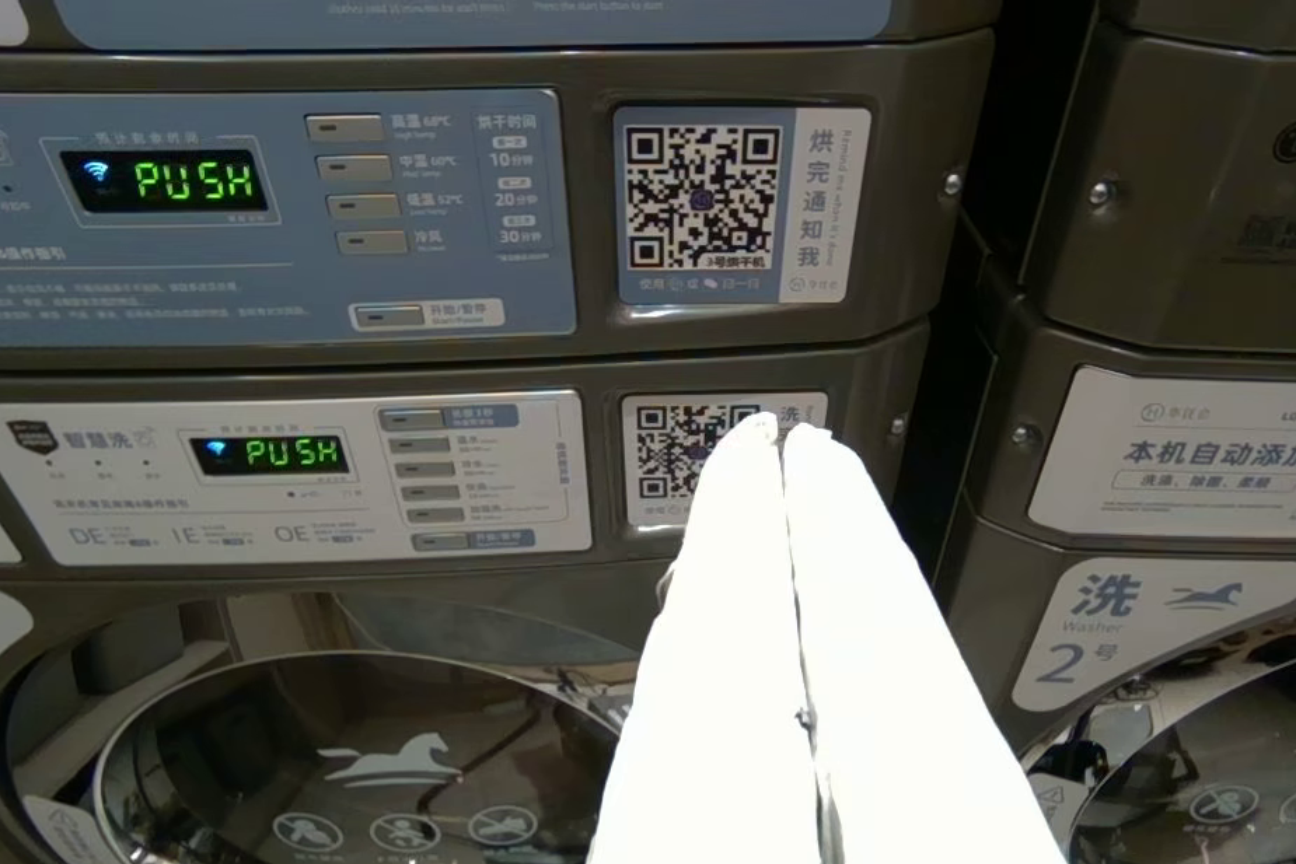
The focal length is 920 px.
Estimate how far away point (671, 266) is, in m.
0.392
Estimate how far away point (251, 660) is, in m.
0.557
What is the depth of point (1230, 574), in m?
0.534
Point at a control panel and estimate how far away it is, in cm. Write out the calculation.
Position in the image: (275, 468)
Edge pixels: (10, 486), (584, 473)
Span in the image = √((584 - 10)² + (486 - 473)²) = 574 px
True span ≈ 28.2 cm
Depth = focal length · true span / span in the image = 920 · 28.2 / 574 = 45.2 cm
